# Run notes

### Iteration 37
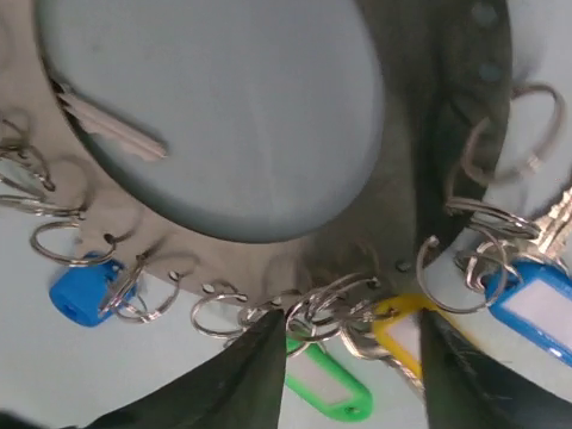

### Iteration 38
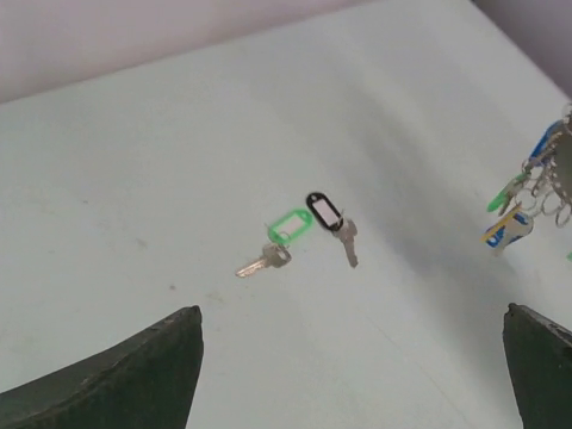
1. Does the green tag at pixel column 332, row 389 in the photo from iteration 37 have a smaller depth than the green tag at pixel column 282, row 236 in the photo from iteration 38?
Yes.
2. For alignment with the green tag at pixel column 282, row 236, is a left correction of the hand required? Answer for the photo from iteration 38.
Yes.
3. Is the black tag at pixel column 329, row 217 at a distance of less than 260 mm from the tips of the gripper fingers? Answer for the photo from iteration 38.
No.
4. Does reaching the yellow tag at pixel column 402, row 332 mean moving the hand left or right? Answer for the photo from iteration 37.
Right.
